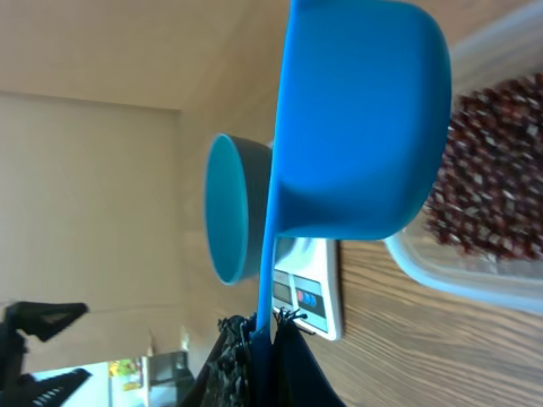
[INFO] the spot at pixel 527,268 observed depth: 16.9 cm
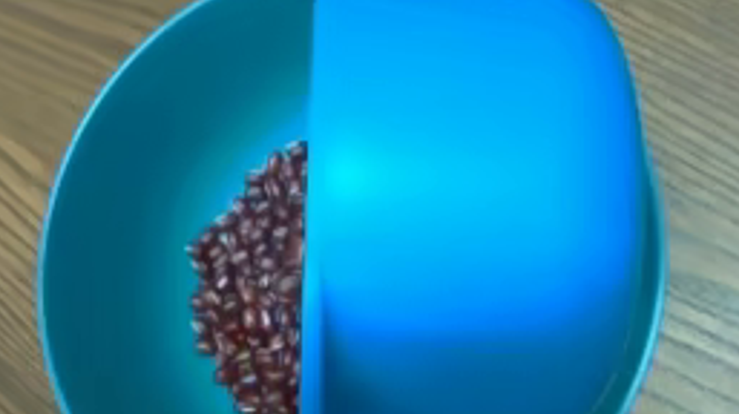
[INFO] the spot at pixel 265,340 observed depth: 28.9 cm
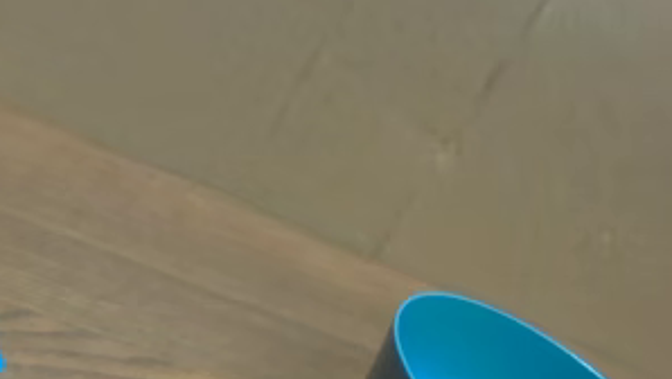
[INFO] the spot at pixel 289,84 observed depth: 61.6 cm
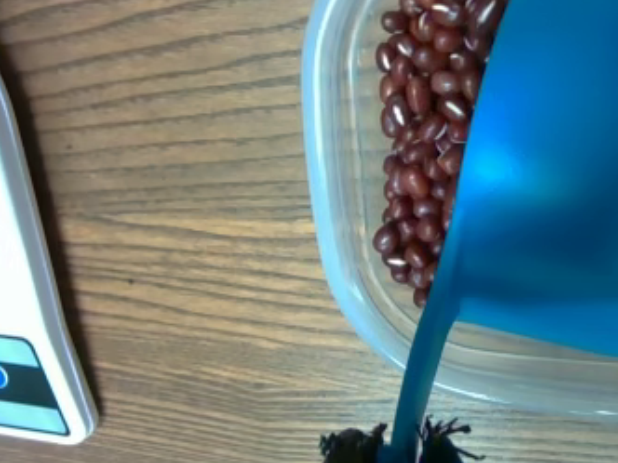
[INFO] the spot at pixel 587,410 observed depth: 20.8 cm
